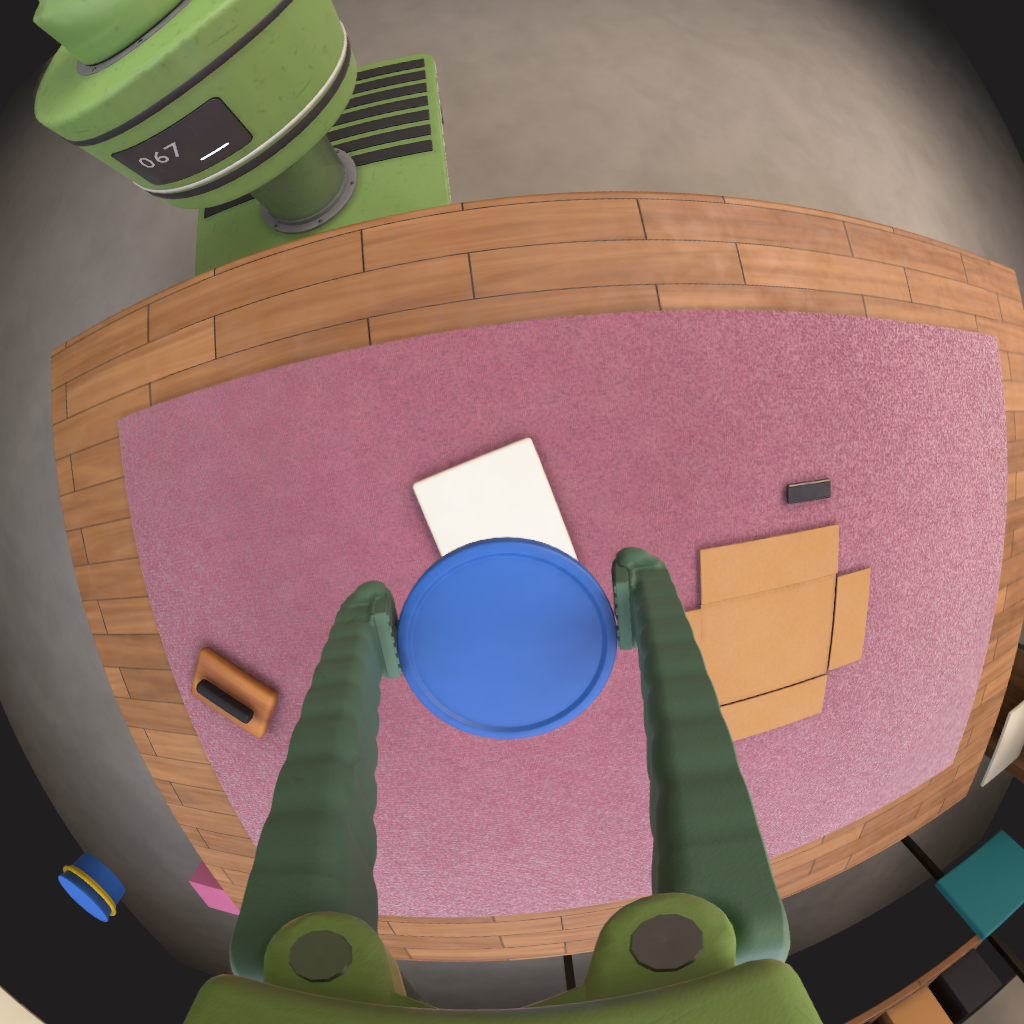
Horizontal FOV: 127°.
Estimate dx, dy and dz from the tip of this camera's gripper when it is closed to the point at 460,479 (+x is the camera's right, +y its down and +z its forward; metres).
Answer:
(-0.052, -0.082, 0.265)

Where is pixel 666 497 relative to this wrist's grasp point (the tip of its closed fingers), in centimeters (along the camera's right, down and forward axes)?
(18.2, -6.4, 28.4)

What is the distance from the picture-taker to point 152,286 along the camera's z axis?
1136 mm

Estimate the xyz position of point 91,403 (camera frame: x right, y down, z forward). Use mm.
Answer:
(-644, -166, 487)

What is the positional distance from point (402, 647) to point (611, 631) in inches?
3.70

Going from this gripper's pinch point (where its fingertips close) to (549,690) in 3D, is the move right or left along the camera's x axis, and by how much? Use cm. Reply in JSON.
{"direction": "right", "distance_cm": 2.1}

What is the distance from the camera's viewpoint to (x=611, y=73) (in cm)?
105.5

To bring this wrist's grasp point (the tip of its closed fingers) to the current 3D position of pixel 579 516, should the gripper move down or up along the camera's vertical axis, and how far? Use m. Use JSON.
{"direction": "up", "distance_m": 0.042}

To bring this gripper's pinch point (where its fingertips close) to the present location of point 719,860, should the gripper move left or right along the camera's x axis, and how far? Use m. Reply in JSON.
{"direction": "right", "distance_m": 0.035}

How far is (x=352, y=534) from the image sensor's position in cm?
51.4

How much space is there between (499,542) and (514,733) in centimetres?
9.6

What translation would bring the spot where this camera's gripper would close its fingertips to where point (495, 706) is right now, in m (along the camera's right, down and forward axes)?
(-0.004, 0.045, -0.024)

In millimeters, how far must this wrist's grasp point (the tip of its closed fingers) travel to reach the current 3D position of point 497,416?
309

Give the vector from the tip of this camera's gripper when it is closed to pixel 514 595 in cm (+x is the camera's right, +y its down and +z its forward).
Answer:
(0.5, -1.1, -3.2)

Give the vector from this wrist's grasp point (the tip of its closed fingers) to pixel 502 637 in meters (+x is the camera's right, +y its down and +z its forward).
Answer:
(-0.001, 0.009, -0.029)

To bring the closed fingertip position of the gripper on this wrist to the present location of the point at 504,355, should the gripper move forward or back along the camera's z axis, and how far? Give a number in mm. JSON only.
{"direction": "forward", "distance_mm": 259}

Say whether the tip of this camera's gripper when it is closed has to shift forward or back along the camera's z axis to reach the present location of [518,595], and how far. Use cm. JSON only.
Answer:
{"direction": "back", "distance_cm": 3.2}

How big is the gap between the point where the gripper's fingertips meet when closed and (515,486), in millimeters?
277

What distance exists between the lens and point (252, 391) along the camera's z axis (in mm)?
487

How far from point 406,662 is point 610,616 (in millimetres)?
94
